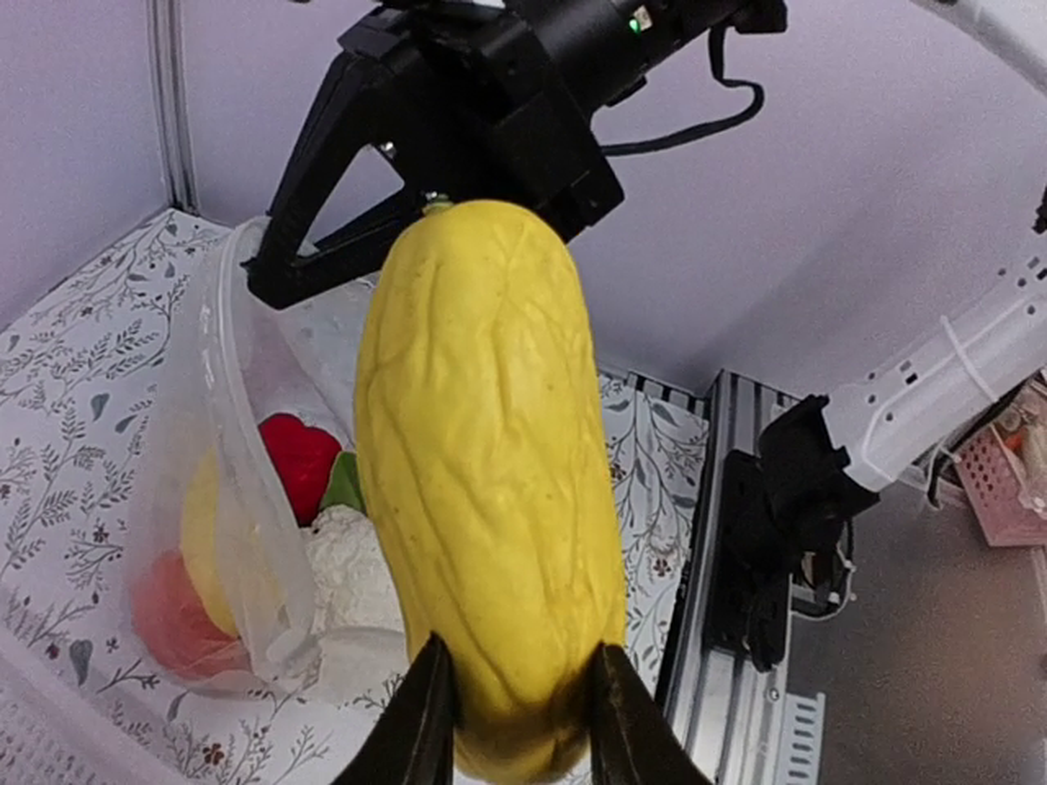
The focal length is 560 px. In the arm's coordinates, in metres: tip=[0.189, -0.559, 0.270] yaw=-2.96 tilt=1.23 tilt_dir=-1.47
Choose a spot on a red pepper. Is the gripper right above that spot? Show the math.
Red pepper: at (303, 450)
Spot straight below the gripper: (520, 667)
Gap right in the picture ≈ -0.098 m
Gap up in the picture ≈ 0.171 m
Picture right, in the arm's axes = (cos(yaw), sin(yaw)) = (cos(-2.96), sin(-2.96)) = (-0.984, -0.181)
Picture up, in the arm's axes = (-sin(yaw), cos(yaw)) = (0.181, -0.984)
Move = gap right × picture right + gap up × picture up = -0.098 × (-0.984, -0.181) + 0.171 × (0.181, -0.984) = (0.127, -0.151) m
New position = tip + move = (0.189, -0.559) + (0.127, -0.151) = (0.316, -0.710) m
Length of the move = √(0.127² + (-0.151)²) = 0.197 m
Lined up (within 0.02 m)? 0.197 ≥ 0.02, so no
